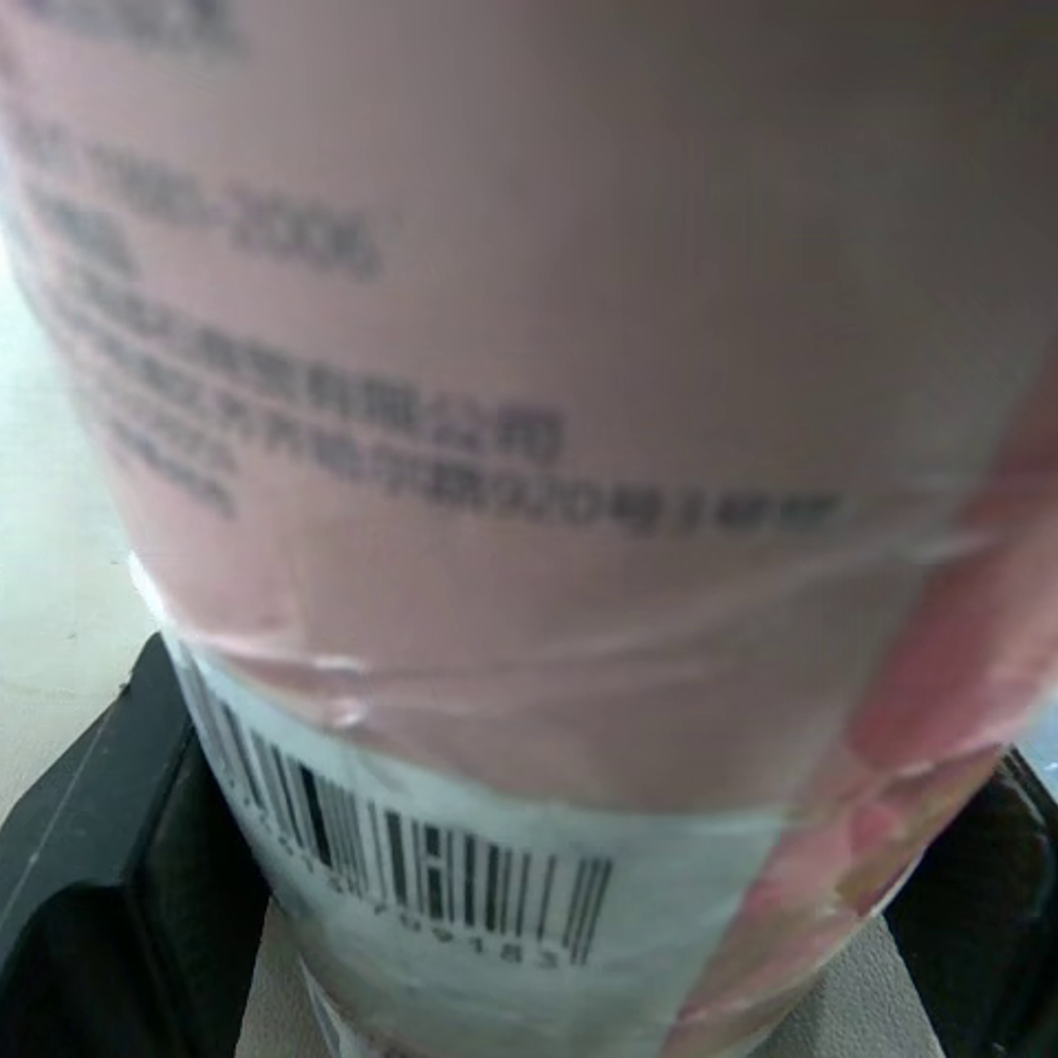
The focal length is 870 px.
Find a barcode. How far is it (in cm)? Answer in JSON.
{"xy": [514, 902], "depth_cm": 5.3}
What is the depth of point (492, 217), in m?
0.036
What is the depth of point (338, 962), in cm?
6.4
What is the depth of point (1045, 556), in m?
0.049
